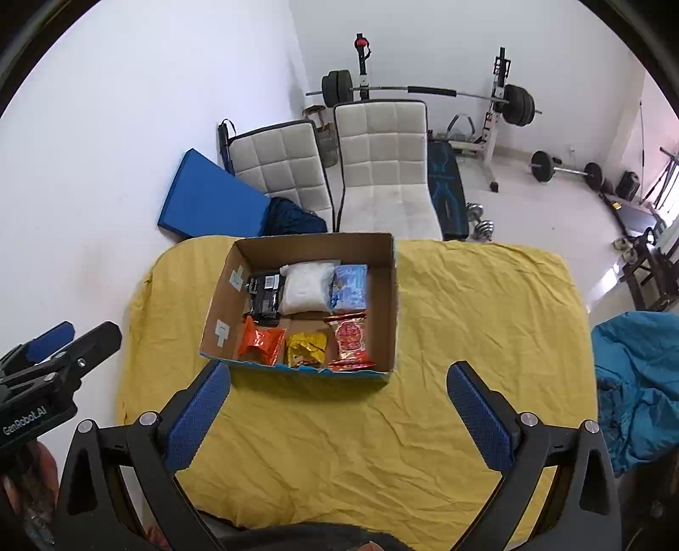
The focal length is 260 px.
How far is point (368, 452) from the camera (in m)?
0.401
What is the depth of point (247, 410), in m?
0.459
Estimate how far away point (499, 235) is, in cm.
148.4
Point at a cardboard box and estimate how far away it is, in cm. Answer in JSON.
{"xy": [251, 255], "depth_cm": 56.4}
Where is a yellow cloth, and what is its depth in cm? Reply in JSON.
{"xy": [293, 448], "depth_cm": 41.6}
